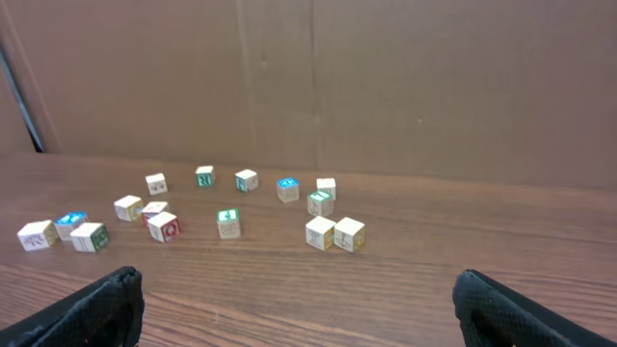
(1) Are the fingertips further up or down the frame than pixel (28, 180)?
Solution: down
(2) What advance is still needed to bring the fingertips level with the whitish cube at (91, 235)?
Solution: approximately 0.27 metres
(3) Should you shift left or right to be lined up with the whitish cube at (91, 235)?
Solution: left
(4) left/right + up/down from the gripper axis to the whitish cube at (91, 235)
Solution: 0.29 metres left and 0.18 metres down
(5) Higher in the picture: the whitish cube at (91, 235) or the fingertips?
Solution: the whitish cube at (91, 235)
